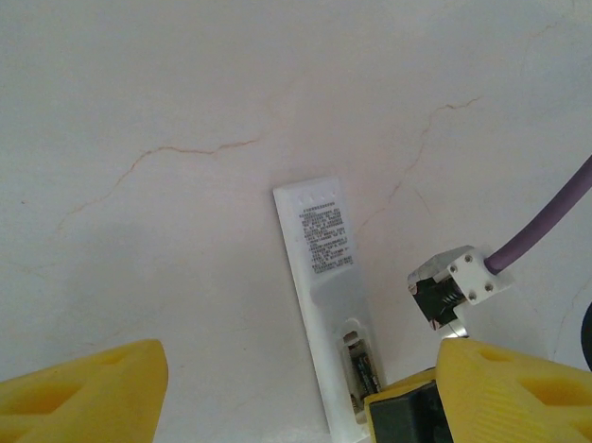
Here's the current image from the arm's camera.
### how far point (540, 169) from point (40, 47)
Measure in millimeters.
432 mm

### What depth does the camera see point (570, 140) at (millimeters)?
406 mm

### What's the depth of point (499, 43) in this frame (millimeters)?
361 mm

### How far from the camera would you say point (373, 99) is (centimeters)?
29.1 cm

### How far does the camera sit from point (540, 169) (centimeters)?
38.0 cm

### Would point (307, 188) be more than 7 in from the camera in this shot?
yes

